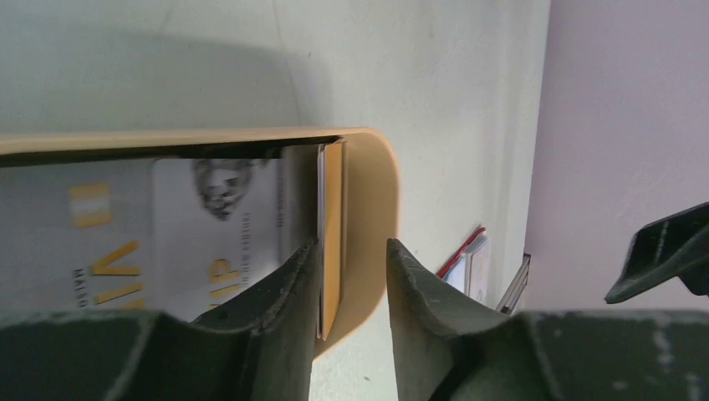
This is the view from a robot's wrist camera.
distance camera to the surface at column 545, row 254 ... 0.844 m
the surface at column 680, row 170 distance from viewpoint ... 0.657 m
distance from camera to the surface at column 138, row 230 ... 0.126 m
